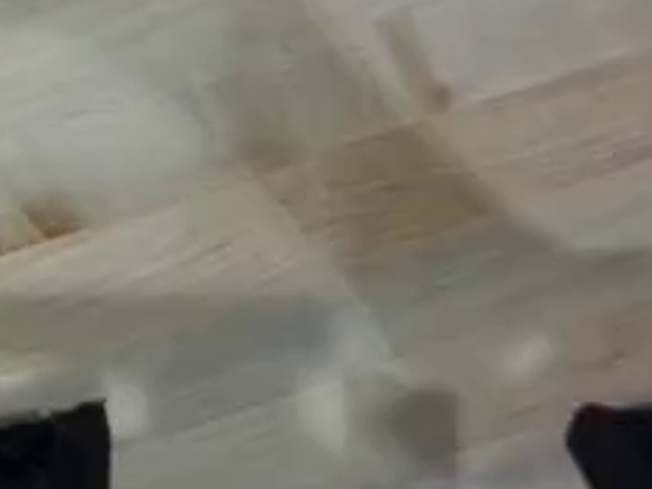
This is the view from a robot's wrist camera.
### Less than 6 in from the camera: is that where the spot at pixel (1,344) is? Yes or no?
No.

### Less than 8 in from the camera: is that where the spot at pixel (389,349) is? Yes or no?
No.

### Less than 12 in from the camera: is that where the spot at pixel (147,88) is? Yes or no?
No.

### Less than 9.5 in from the camera: is that where the spot at pixel (442,209) is? Yes or no?
No.

### Less than 7 in from the camera: is that where the spot at pixel (341,12) is? Yes or no?
No.

### Less than 10 in from the camera: is that where the spot at pixel (372,119) is? Yes or no?
No.

### How much is the distance from the spot at pixel (147,88) to the spot at pixel (341,12)? Reply in plain English.
About 3.5 in apart.

### Determine whether the spot at pixel (333,400) is located at a distance greater than 40 in from the camera. Yes or no?
No.

